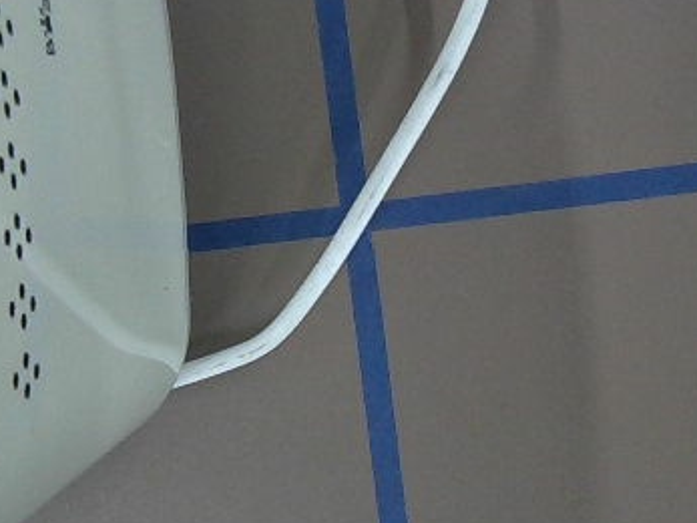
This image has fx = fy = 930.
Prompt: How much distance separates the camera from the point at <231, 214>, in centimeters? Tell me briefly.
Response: 32.7 centimetres from the camera.

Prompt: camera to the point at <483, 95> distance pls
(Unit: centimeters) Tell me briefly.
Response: 31.7 centimetres or so.

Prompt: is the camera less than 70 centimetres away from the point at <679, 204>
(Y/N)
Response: Y

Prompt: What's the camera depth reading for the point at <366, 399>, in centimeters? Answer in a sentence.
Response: That's 32.8 centimetres.

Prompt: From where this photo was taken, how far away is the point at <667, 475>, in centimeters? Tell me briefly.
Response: Estimated at 32.1 centimetres.

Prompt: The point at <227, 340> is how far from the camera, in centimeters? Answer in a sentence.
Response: It's 33.1 centimetres away.

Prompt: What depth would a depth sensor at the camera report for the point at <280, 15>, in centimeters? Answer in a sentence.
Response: The camera is 32.2 centimetres from the point at <280, 15>.

